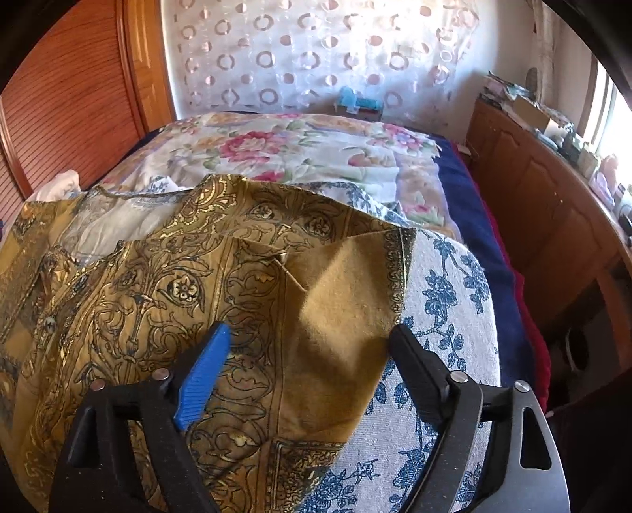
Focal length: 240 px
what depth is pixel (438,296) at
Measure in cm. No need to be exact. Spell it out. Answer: Fourteen centimetres
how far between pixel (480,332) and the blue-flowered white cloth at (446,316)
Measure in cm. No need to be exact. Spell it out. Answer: Three centimetres
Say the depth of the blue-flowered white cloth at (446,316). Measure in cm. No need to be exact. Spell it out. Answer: Thirteen centimetres
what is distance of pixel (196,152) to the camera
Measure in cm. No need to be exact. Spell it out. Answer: Eighty-three centimetres
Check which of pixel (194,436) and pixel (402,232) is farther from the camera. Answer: Pixel (402,232)
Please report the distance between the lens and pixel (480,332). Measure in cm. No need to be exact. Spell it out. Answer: Twelve centimetres
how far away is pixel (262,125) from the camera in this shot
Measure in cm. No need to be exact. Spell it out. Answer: Ninety-seven centimetres
